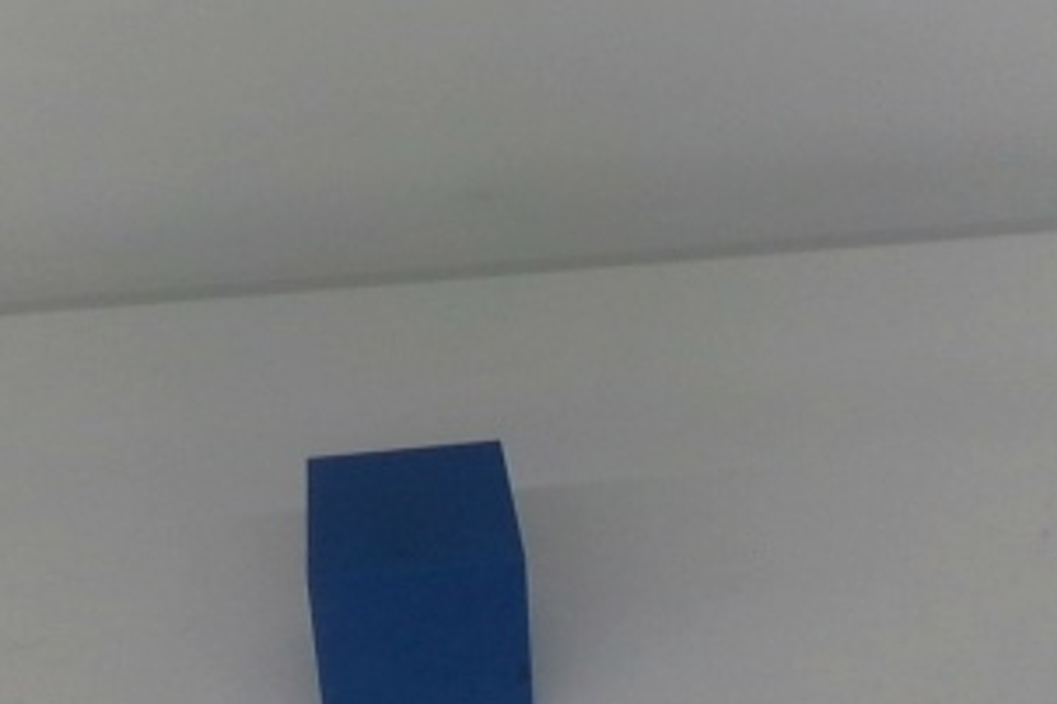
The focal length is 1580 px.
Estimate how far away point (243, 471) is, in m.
0.482
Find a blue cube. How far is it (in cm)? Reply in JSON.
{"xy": [418, 586], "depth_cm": 35.3}
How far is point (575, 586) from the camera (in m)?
0.424
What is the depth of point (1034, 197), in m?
0.645
